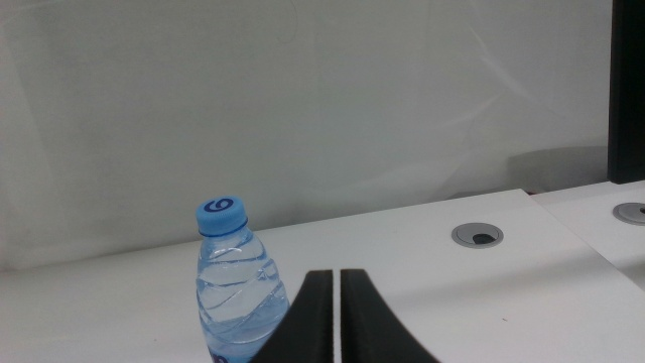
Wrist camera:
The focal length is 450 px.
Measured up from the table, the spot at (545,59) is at 17cm.
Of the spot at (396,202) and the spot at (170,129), the spot at (396,202) is lower.
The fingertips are 19cm off the table.
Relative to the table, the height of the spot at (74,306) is 0cm.
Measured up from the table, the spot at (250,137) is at 13cm.
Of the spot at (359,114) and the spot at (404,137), the spot at (359,114) is higher.
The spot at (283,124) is 14cm above the table.
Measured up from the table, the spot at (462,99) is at 14cm.
